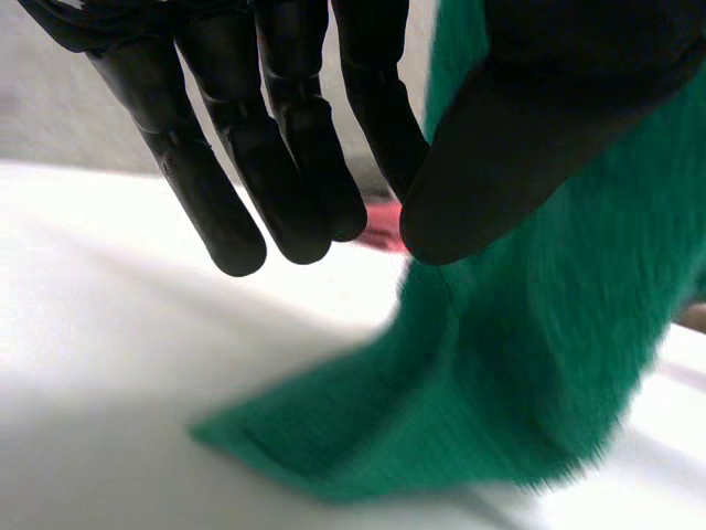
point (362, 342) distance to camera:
25.5 cm.
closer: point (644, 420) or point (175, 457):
Point (175, 457).
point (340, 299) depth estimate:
32.1 cm.
